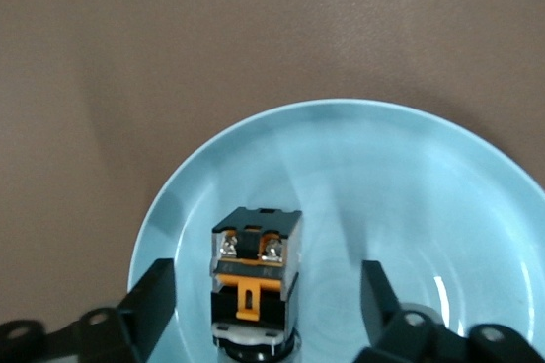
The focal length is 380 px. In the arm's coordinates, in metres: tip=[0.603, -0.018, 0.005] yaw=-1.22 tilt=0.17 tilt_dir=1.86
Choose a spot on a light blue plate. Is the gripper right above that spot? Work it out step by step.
Light blue plate: at (436, 198)
Going straight down, the gripper lands at: (267, 286)
Error right in the image: about 0.071 m
Error up in the image: about 0.039 m
Image right, in the arm's axes = (cos(yaw), sin(yaw)) = (cos(-1.22), sin(-1.22)) = (0.344, -0.939)
Image up, in the arm's axes = (-sin(yaw), cos(yaw)) = (0.939, 0.344)
Move = error right * image right + error up * image up = 0.071 * (0.344, -0.939) + 0.039 * (0.939, 0.344) = (0.061, -0.053) m
New position = tip + move = (0.603, -0.018) + (0.061, -0.053) = (0.664, -0.071) m
Distance to move = sqrt(0.061^2 + (-0.053)^2) = 0.081 m
Lined up (within 0.02 m)? 0.081 >= 0.02, so no
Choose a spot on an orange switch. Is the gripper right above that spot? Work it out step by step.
Orange switch: at (257, 271)
Going straight down, the gripper lands at: (267, 286)
Error right in the image: about 0.002 m
Error up in the image: about 0.016 m
Image right, in the arm's axes = (cos(yaw), sin(yaw)) = (cos(-1.22), sin(-1.22)) = (0.344, -0.939)
Image up, in the arm's axes = (-sin(yaw), cos(yaw)) = (0.939, 0.344)
Move = error right * image right + error up * image up = 0.002 * (0.344, -0.939) + 0.016 * (0.939, 0.344) = (0.016, 0.004) m
New position = tip + move = (0.603, -0.018) + (0.016, 0.004) = (0.619, -0.014) m
Distance to move = sqrt(0.016^2 + 0.004^2) = 0.016 m
Lined up (within 0.02 m)? 0.016 < 0.02, so yes
